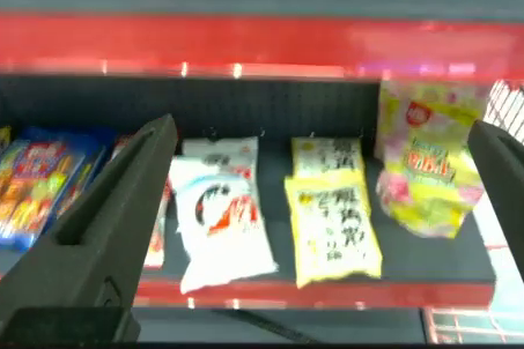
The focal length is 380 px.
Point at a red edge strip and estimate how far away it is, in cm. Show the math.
Pixel: (273, 43)
Endpoints: (296, 77), (297, 18)
Size in pixels = sqrt((297 - 296)^2 + (77 - 18)^2) = 59 px
Physical size: about 3.7 cm
Distance = focal length * physical size / size in pixels = 380 * 3.7 / 59 = 23.8 cm
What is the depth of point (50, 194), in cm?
53.9
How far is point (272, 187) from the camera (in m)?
0.580
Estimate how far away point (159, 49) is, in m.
0.243
